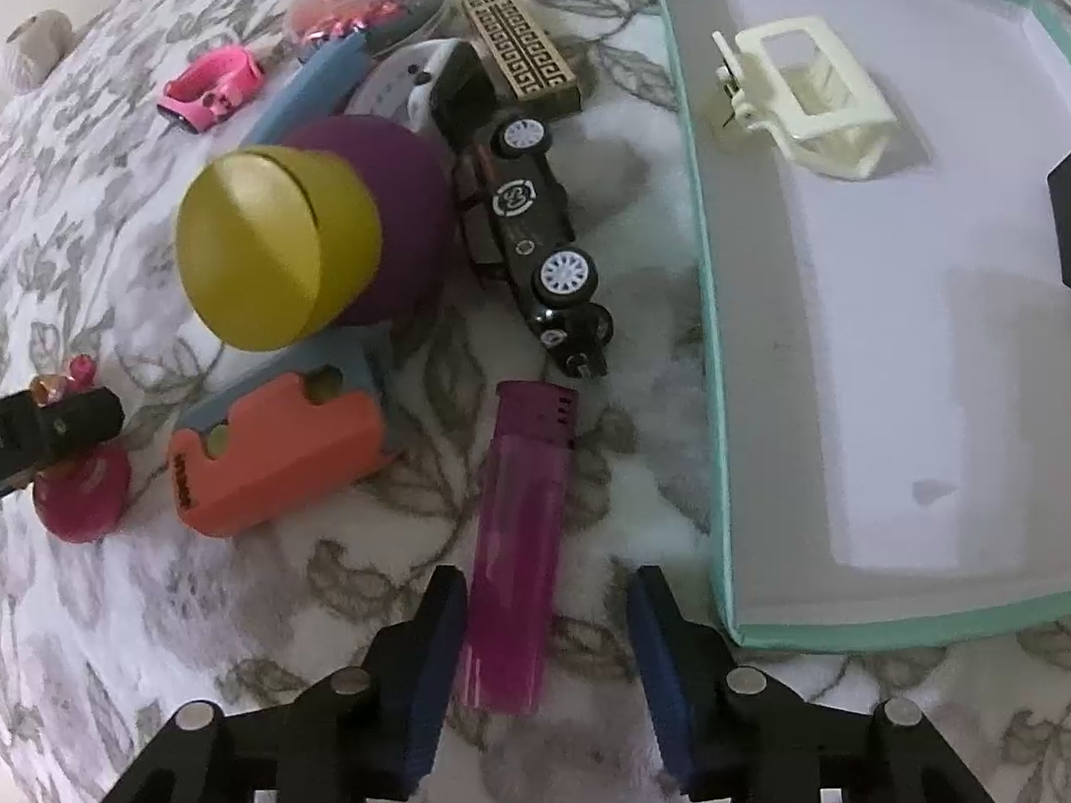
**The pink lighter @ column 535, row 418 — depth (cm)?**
12.2

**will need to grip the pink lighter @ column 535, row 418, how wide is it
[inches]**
0.7

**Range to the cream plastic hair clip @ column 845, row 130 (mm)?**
108

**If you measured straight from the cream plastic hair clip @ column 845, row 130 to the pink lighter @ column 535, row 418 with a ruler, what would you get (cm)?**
11.3

